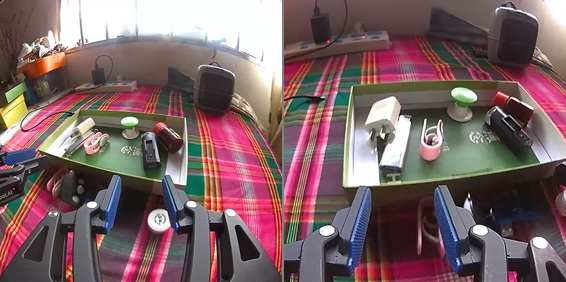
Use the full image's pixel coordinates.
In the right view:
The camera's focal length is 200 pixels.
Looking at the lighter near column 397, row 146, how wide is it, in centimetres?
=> ~2.1 cm
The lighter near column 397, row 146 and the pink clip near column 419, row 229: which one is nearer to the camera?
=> the pink clip
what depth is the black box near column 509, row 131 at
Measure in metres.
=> ~0.218 m
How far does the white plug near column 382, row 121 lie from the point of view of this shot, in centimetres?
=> ~21.2 cm
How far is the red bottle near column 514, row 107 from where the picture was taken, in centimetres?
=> ~23.6 cm
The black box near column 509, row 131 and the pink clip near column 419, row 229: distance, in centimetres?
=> ~15.7 cm
